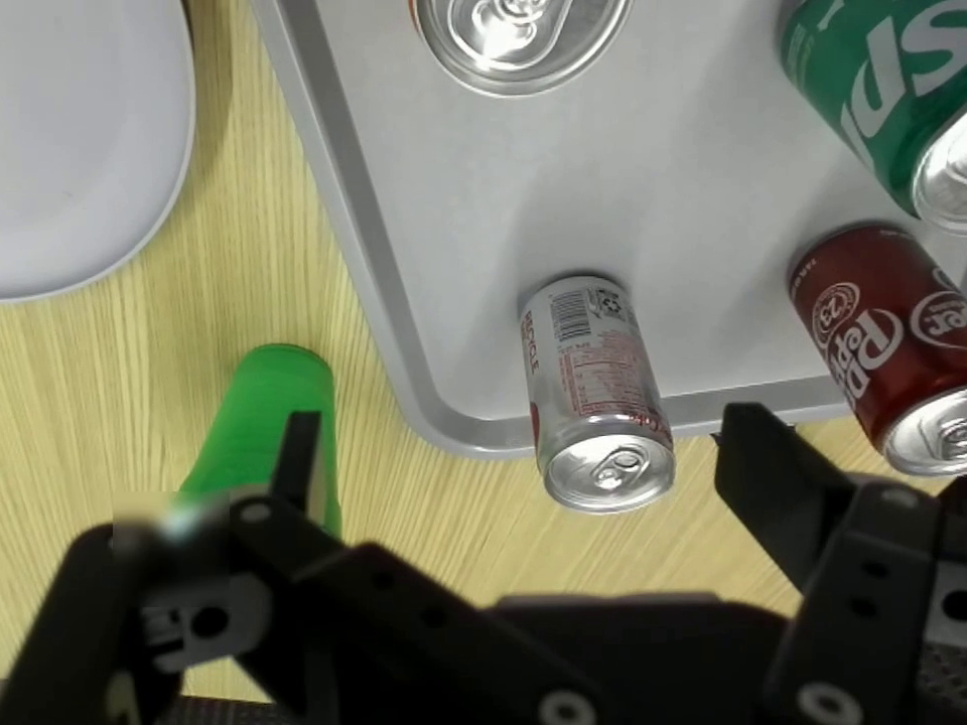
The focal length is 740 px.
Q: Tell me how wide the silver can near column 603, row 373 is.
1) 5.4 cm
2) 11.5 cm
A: 1
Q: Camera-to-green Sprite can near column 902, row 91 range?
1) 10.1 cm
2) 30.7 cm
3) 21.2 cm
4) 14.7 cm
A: 3
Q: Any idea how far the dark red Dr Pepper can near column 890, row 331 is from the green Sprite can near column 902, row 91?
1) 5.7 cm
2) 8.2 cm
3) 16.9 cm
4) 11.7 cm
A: 4
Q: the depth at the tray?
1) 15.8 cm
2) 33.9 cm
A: 2
